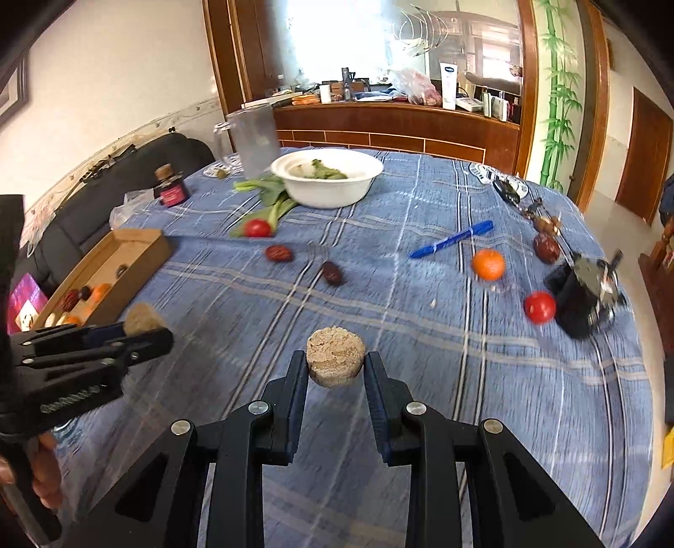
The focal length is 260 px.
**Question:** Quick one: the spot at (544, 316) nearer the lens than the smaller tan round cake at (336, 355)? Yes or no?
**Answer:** no

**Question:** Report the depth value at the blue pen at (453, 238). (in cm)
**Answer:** 26.1 cm.

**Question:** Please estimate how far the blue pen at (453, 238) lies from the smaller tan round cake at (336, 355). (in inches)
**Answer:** I'd say 8.5 in.

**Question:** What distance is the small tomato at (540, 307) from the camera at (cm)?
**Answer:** 16.6 cm.

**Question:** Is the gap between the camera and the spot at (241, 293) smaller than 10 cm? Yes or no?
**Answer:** no

